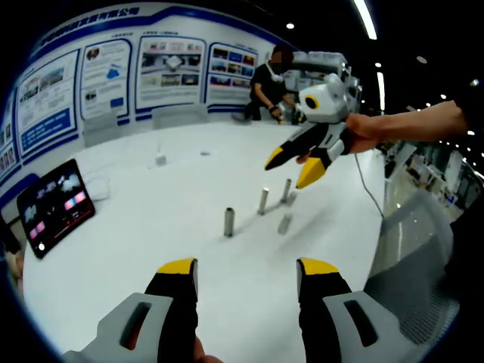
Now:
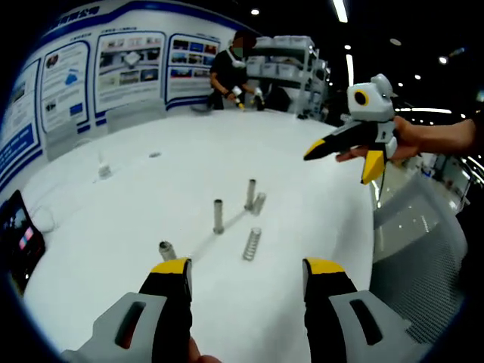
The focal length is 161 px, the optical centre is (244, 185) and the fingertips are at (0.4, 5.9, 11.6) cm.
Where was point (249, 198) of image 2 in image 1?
[285, 193]
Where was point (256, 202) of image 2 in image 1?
[290, 197]
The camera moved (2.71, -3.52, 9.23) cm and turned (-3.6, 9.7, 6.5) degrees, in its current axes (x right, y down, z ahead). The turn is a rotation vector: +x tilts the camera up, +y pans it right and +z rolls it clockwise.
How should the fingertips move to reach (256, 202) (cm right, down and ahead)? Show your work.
In image 1: (290, 197)
Lens distortion: small
With the camera's turn undone = (290, 197) rotated by (3.6, -9.7, -6.5) degrees = (262, 183)
Disparity in y = 183 - 202 = -19 px
Pixels from centre = 183 - 185 = -2 px
Depth = (focal length * move down - pixels from centre * move ahead) / disparity = (161 * (-3.52) - (-2) * 9.23) / (-19) = (-566.72 - (-18.46)) / (-19) = -548.26 / (-19) = 28.9 cm
Right of the camera = (x - centre x) * depth / focal length = (256 - 244) * 28.9 / 161 = 2.2 cm
Down from the camera = (y - centre y) * depth / focal length = (202 - 185) * 28.9 / 161 = 3.1 cm
Offset = (right, down, depth) - fingertips = (2.2, 3.1, 28.9) - (0.4, 5.9, 11.6) = (1.8, -2.8, 17.3) cm
If I closed now, would that point be between the fingertips? no
